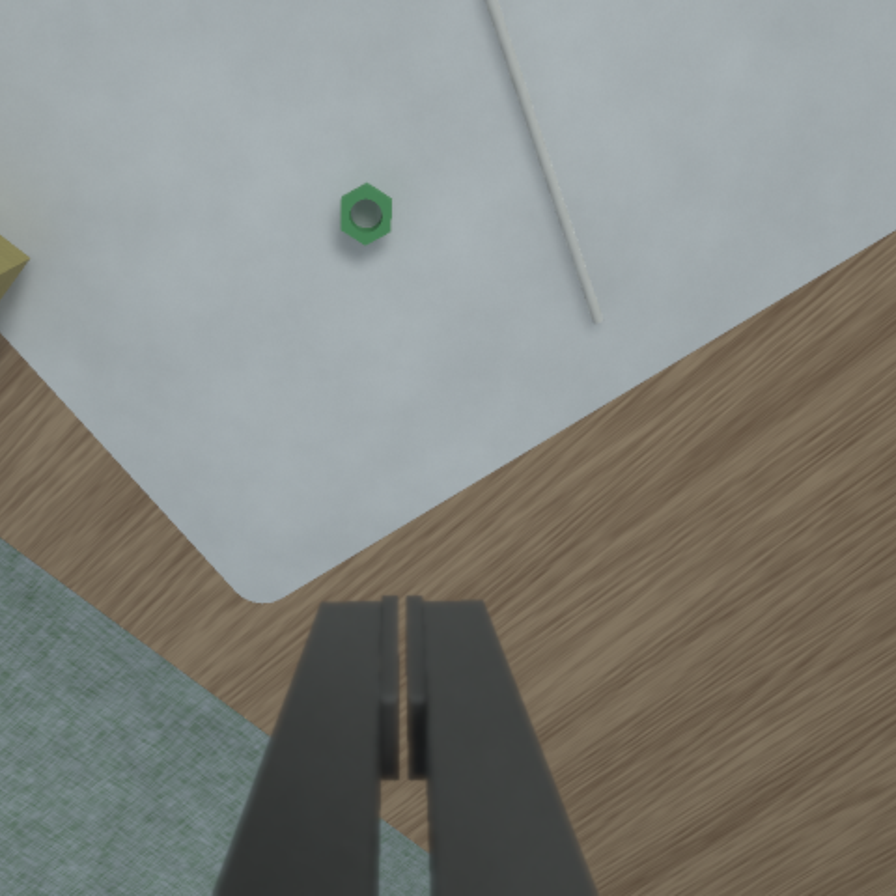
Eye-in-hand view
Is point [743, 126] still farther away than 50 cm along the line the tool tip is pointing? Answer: No
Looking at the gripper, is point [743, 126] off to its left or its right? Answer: Right
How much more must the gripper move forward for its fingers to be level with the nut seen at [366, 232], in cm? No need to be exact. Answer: 24 cm
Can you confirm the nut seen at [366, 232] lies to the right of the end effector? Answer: No
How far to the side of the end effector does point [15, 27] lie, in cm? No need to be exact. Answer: 14 cm left
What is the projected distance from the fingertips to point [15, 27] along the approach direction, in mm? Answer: 251 mm
